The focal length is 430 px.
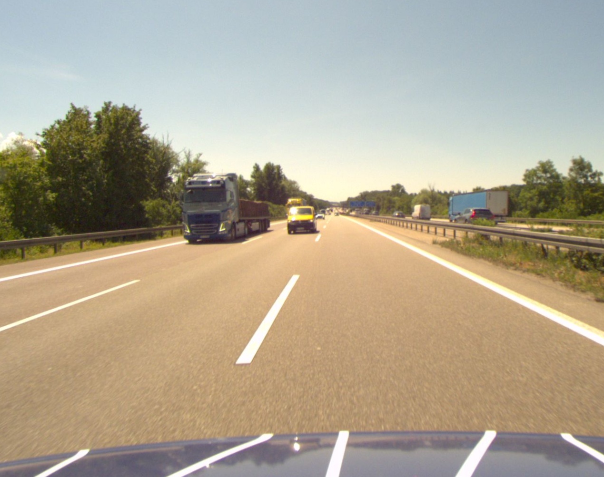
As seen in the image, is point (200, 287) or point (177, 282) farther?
point (177, 282)

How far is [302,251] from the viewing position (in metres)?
17.4

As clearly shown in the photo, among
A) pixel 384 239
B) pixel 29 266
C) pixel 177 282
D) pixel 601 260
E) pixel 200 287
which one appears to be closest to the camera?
pixel 601 260

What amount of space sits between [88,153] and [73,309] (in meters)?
24.1

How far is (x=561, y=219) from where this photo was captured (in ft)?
150

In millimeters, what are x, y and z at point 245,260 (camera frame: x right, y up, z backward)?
(-1850, -730, -15269)

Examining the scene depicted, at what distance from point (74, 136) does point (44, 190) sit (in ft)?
13.0

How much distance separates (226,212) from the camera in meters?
23.7

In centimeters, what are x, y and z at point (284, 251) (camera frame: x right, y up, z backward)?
(-62, -51, -1788)

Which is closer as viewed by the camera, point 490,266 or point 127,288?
point 127,288

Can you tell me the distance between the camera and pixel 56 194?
28.4 meters

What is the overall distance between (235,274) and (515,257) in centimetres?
778

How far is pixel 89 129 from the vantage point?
3307 centimetres

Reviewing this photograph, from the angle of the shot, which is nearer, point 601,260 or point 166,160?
point 601,260

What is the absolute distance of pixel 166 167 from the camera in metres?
53.7

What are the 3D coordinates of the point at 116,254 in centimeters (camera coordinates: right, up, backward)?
(-783, -64, -1964)

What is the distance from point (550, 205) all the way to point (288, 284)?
206 feet

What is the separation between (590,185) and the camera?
43.8m

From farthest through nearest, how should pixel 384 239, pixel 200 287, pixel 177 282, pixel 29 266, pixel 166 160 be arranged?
1. pixel 166 160
2. pixel 384 239
3. pixel 29 266
4. pixel 177 282
5. pixel 200 287

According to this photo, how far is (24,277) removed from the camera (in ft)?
44.4

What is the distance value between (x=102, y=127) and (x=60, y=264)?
17375mm

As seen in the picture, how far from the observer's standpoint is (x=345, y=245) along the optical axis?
19.7 m

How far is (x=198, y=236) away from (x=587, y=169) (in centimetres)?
4290
